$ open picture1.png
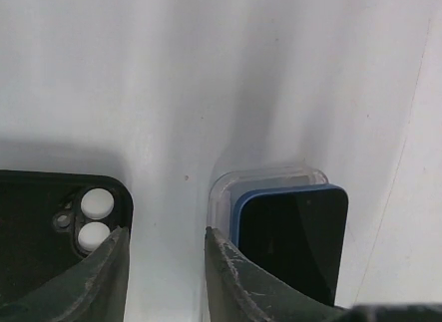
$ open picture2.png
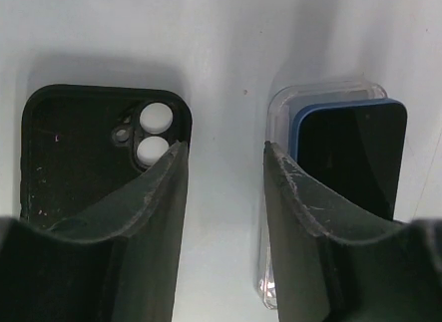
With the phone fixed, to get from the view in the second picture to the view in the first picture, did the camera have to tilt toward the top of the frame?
yes

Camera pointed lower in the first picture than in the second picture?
no

